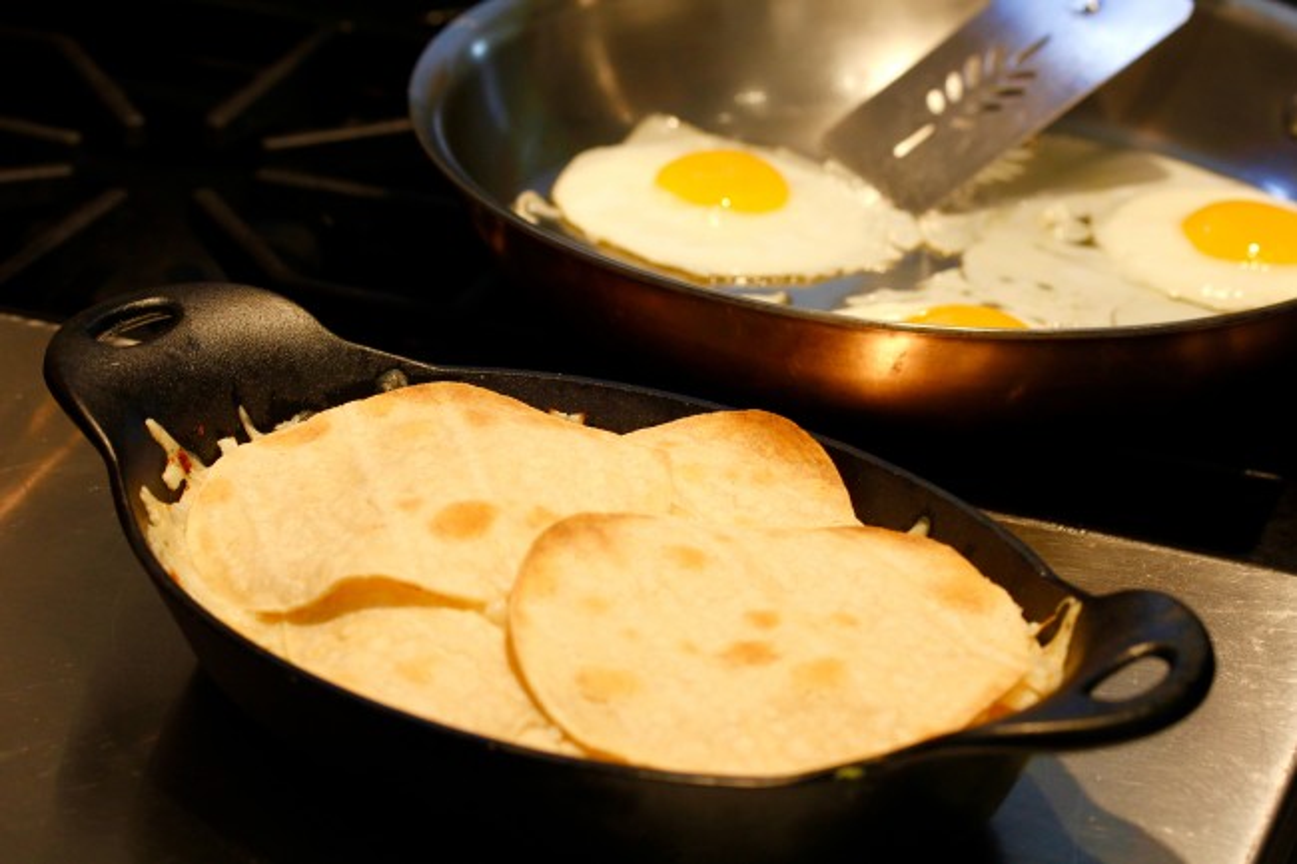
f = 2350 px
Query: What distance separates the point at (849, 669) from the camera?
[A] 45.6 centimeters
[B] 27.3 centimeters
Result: [A] 45.6 centimeters
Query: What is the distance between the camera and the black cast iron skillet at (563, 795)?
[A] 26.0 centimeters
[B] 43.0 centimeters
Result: [B] 43.0 centimeters
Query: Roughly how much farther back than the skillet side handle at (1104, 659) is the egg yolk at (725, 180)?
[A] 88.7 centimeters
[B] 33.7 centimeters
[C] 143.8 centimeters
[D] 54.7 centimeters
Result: [B] 33.7 centimeters
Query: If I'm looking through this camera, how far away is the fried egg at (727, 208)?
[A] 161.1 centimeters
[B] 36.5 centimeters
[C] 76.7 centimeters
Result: [C] 76.7 centimeters
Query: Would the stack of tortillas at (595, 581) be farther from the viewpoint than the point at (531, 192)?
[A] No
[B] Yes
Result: [A] No
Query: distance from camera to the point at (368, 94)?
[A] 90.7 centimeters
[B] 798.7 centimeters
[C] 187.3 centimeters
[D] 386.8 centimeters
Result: [A] 90.7 centimeters
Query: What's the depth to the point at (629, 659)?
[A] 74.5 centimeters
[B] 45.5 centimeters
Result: [B] 45.5 centimeters
